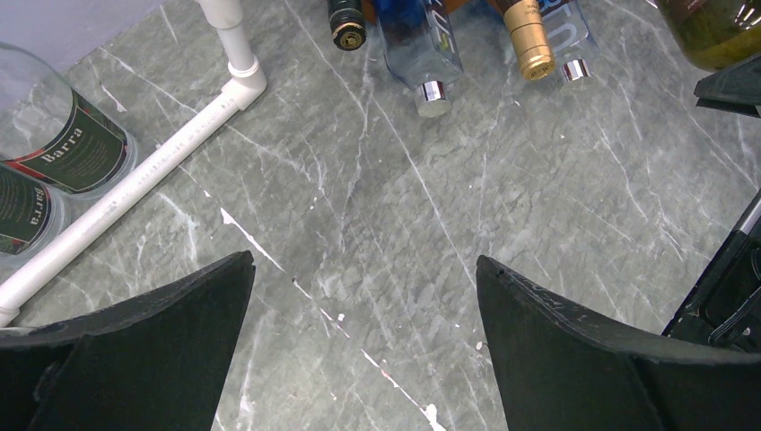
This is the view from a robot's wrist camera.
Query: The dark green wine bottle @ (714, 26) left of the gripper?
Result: no
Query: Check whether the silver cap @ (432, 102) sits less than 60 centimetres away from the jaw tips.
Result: yes
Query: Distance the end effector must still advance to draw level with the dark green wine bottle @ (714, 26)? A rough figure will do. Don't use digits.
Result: twenty-four centimetres
